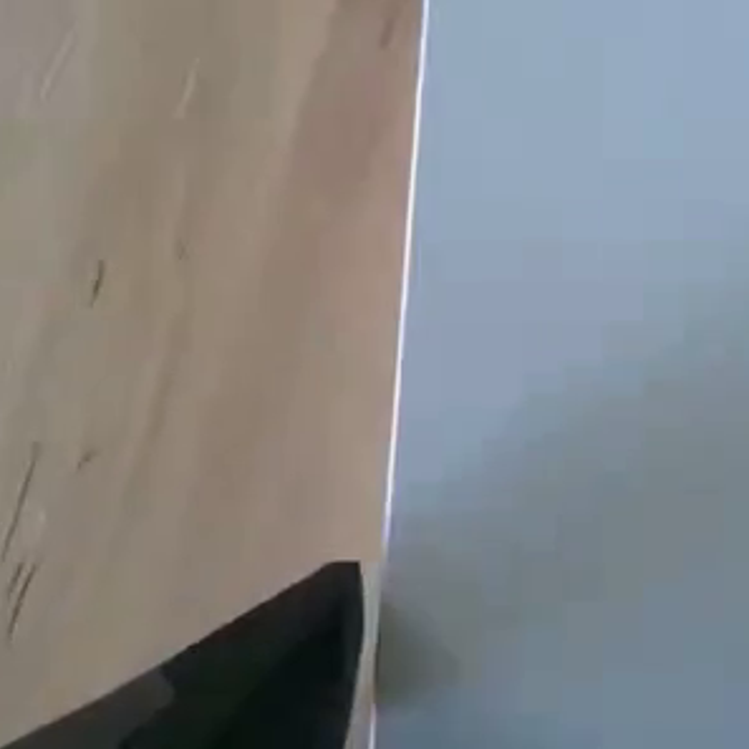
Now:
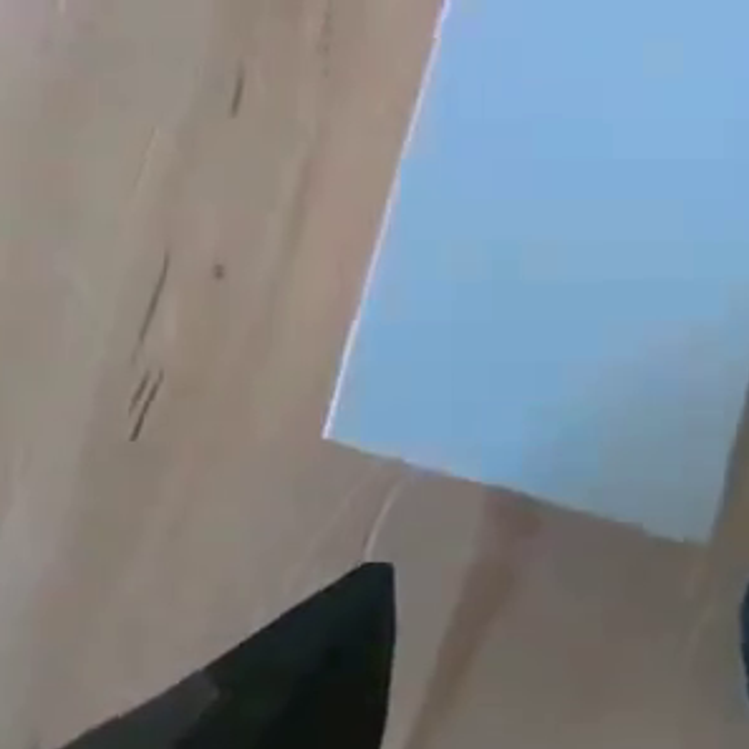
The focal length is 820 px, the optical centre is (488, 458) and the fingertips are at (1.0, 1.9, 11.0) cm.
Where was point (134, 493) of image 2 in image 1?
[14, 685]
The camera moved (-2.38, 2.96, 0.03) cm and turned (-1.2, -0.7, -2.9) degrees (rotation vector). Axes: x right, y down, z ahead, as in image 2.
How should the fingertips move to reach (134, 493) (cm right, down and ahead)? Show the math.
Same point in image 1: (14, 685)
Lens distortion: small
Corrected for the turn = (14, 685) rotated by (1.2, 0.7, 2.9) degrees = (19, 641)
Parallax in y = 641 − 493 = 148 px
Pixels from centre = 641 − 458 = 183 px
Depth = (focal length × move down − pixels from centre × move ahead) ÷ parallax = (820 × 2.96 − 183 × 0.03) ÷ 148 = (2427.2 − 5.49) ÷ 148 = 2421.71 ÷ 148 = 16.4 cm
Right of the camera = (x − centre x) × depth ÷ focal length = (134 − 488) × 16.4 ÷ 820 = -7.1 cm
Down from the camera = (y − centre y) × depth ÷ focal length = (493 − 458) × 16.4 ÷ 820 = 0.7 cm
Offset = (right, down, depth) − fingertips = (-7.1, 0.7, 16.4) − (1.0, 1.9, 11.0) = (-8.1, -1.2, 5.4) cm
Between the fingers? no
